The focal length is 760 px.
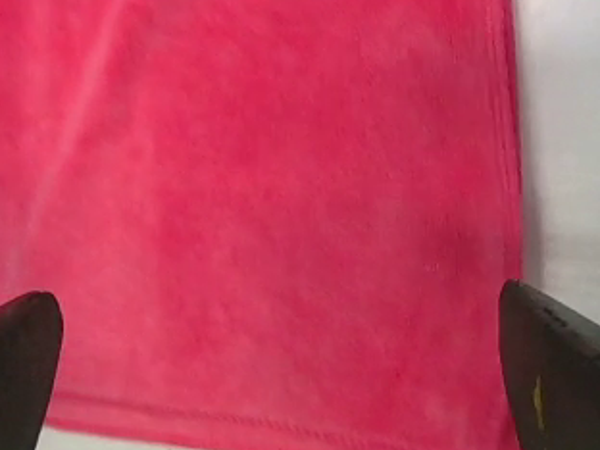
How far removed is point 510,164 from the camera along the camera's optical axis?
22.2cm

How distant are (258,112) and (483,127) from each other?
7.8 cm

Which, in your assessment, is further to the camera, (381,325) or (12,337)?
(381,325)

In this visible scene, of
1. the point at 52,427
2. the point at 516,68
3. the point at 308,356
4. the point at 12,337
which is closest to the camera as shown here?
the point at 12,337

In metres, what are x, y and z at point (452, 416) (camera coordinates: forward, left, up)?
(0.250, -0.050, -0.062)

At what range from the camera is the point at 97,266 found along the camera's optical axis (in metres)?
0.32

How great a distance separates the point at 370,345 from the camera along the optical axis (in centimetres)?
25.8

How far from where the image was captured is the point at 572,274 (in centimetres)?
22.5

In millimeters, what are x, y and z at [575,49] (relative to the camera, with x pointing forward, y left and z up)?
(210, -77, 49)

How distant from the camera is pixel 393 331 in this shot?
0.25 meters

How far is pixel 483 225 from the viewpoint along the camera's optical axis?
9.05 inches

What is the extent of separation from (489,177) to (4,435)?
0.15 m

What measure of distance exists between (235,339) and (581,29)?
162 millimetres

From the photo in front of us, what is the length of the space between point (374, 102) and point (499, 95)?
0.130ft

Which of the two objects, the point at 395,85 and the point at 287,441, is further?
the point at 287,441

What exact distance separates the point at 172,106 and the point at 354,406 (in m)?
0.13

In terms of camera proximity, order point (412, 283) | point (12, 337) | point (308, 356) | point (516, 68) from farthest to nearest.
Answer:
point (308, 356)
point (412, 283)
point (516, 68)
point (12, 337)

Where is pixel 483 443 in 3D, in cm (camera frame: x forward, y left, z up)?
(24.6, -5.9, -7.0)

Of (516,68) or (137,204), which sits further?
(137,204)

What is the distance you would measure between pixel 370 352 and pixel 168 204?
0.10m

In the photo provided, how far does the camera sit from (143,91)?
0.28 metres

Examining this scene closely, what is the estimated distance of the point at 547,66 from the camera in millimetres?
215

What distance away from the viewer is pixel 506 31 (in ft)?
0.71
